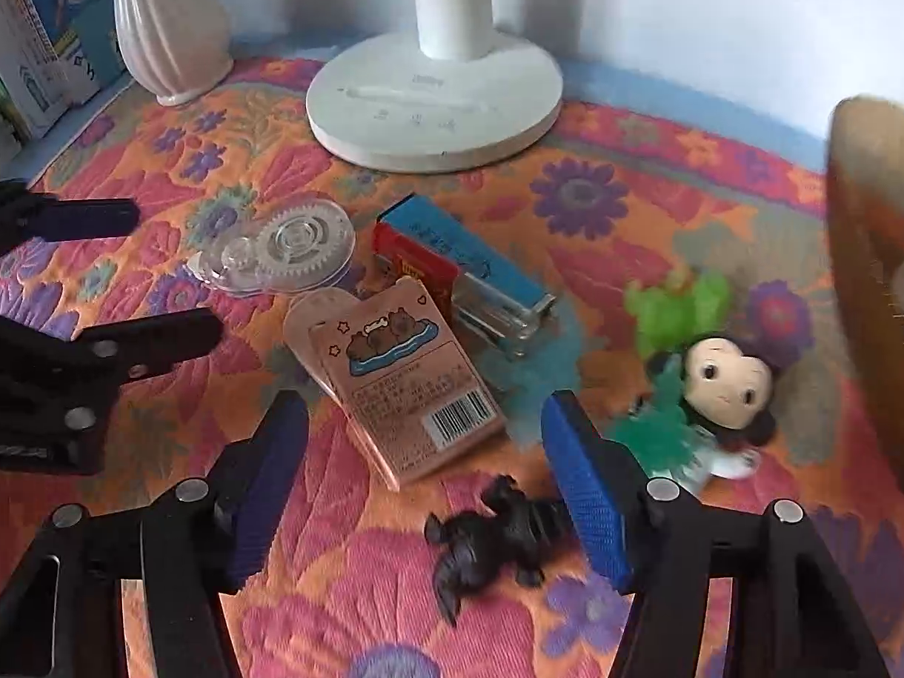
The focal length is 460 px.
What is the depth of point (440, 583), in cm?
11.0
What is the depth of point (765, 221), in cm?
17.8
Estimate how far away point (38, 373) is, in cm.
10.1
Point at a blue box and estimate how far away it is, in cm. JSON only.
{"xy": [459, 246], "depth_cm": 16.6}
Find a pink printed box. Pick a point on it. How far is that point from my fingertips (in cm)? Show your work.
Where the fingertips would meet: pixel (423, 405), depth ~ 12.9 cm
Pink printed box: pixel (407, 387), depth ~ 12.7 cm
Ahead = object depth - fingertip depth = 12.7 - 12.9 = -0.2 cm
Right of the fingertips ~ -0.4 cm
Down from the fingertips ~ -0.6 cm
Distance = sqrt(ahead**2 + right**2 + down**2) = sqrt((-0.2)**2 + (-0.4)**2 + (-0.6)**2) = 0.7 cm
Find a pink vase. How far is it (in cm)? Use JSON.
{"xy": [167, 16], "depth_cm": 23.7}
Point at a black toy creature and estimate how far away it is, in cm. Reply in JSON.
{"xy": [493, 542], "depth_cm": 10.9}
